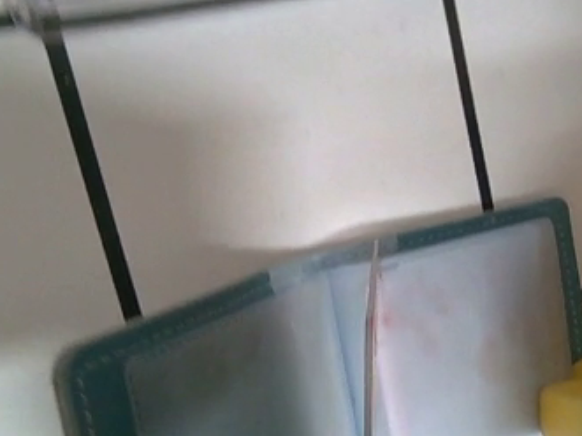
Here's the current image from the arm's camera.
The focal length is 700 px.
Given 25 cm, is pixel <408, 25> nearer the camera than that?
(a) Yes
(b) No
(a) Yes
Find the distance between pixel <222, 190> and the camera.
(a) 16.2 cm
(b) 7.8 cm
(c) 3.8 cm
(a) 16.2 cm
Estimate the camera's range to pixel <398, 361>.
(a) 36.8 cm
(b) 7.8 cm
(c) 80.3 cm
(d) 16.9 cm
(d) 16.9 cm
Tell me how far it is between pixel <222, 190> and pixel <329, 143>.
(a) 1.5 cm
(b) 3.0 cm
(b) 3.0 cm
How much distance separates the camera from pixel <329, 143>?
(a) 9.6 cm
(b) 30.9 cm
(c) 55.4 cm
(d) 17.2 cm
(d) 17.2 cm
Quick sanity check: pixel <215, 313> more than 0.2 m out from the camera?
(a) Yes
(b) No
(b) No
